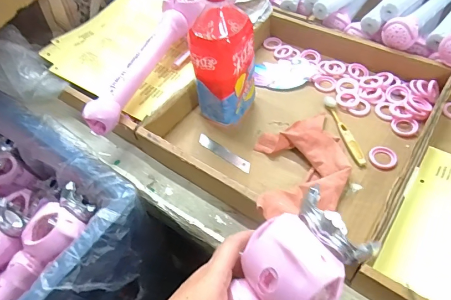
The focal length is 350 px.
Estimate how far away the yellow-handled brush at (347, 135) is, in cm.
55.0
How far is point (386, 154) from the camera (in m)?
0.507
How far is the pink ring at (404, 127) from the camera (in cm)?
54.4
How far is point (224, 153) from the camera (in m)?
0.544
